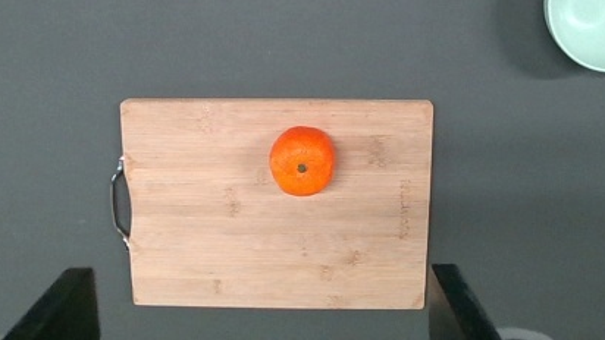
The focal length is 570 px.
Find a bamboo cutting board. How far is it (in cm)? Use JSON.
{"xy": [219, 239], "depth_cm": 62.7}
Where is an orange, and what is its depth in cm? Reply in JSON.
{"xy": [301, 154], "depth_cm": 55.0}
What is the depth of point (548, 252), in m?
0.630
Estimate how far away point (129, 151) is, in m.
0.612
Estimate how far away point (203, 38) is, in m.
0.599
